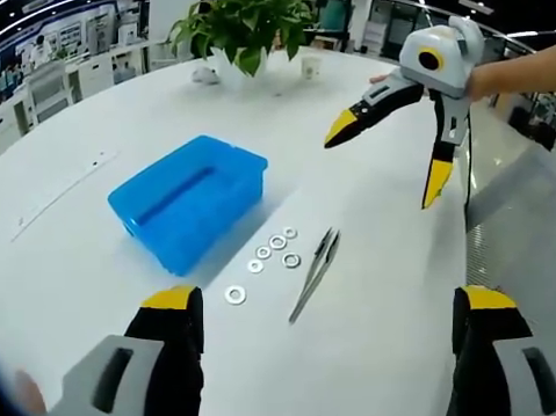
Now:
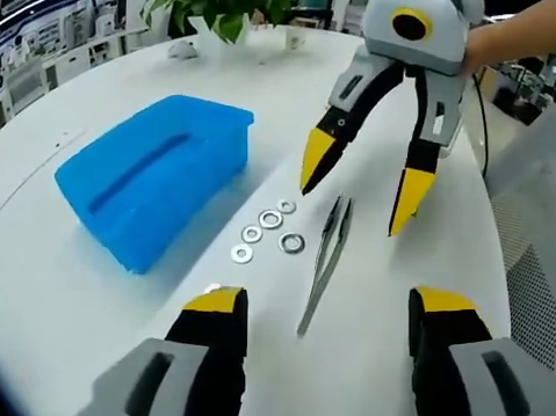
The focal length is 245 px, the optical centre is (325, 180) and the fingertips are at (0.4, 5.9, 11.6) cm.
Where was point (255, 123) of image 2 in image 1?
[269, 167]
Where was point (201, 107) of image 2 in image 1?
[225, 150]
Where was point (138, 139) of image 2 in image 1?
[174, 172]
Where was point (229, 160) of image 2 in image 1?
[247, 196]
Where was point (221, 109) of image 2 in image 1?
[241, 154]
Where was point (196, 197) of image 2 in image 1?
[222, 223]
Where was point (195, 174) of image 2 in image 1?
[222, 205]
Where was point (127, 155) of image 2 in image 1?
[165, 184]
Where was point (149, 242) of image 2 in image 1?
[187, 253]
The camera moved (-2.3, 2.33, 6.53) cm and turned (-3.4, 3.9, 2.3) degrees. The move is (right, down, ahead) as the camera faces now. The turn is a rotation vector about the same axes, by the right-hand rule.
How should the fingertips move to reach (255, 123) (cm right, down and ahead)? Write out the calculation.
Match in image 1: (269, 167)
Lens distortion: too large to triangulate
Estimated depth ≈ 30.3 cm
Right of the camera ≈ -9.0 cm
Down from the camera ≈ -7.5 cm
Offset = (right, down, depth) − fingertips = (-9.0, -7.5, 30.3) − (0.4, 5.9, 11.6) = (-9.4, -13.4, 18.7) cm
Between the fingers? no
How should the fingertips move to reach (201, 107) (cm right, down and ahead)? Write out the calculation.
Match in image 1: (225, 150)
Lens distortion: too large to triangulate
Estimated depth ≈ 22.2 cm
Right of the camera ≈ -12.8 cm
Down from the camera ≈ -7.6 cm
Offset = (right, down, depth) − fingertips = (-12.8, -7.6, 22.2) − (0.4, 5.9, 11.6) = (-13.2, -13.5, 10.6) cm
Between the fingers? no
